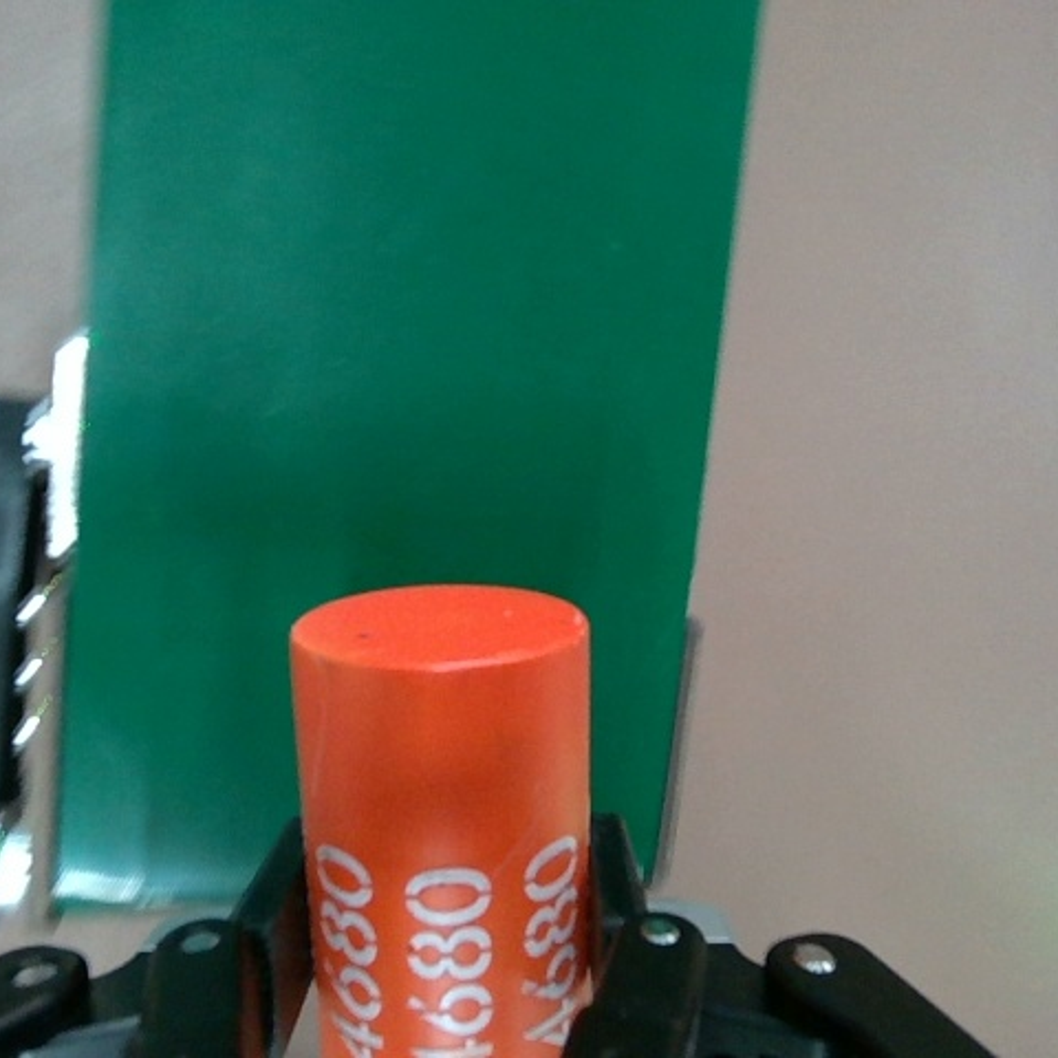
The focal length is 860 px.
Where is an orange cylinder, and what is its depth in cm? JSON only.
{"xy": [439, 774], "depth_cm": 11.6}
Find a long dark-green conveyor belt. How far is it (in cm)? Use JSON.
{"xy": [415, 333], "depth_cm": 19.8}
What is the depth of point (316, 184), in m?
0.188
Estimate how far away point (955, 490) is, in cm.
33.4
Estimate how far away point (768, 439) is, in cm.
30.8
